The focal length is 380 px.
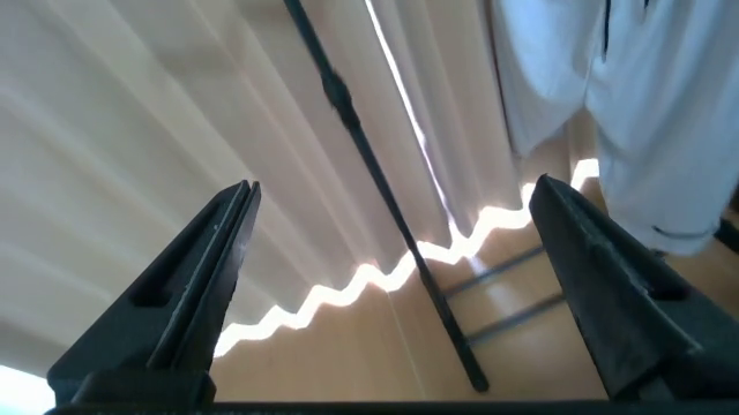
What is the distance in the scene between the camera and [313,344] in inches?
50.08

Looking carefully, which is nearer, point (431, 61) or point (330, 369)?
point (431, 61)

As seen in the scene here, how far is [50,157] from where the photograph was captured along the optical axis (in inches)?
29.66

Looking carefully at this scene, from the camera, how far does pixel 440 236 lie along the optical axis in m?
1.25

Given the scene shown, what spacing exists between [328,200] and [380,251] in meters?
0.29

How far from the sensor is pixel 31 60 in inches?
24.91

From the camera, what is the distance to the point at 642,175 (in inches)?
26.15

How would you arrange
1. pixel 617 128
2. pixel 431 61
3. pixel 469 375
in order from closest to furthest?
pixel 617 128, pixel 431 61, pixel 469 375

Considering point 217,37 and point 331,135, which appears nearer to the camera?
point 217,37

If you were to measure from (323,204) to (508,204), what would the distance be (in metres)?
0.60

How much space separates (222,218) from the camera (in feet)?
0.46

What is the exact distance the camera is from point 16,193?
2.564 ft

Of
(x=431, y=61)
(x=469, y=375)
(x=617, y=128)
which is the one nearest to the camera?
(x=617, y=128)

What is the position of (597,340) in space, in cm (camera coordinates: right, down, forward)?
(7.8, 4.6, 12.7)

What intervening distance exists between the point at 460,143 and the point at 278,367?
0.94 m

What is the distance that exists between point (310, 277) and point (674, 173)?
986 mm

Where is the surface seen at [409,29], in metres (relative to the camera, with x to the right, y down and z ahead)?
(0.085, -0.358, 0.753)

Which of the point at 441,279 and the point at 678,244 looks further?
the point at 441,279

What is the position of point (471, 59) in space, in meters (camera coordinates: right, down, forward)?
(0.234, -0.332, 0.839)

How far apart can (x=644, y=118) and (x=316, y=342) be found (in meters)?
1.09

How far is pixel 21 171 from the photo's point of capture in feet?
2.47

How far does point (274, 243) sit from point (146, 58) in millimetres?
580

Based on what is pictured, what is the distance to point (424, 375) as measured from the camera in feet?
3.55
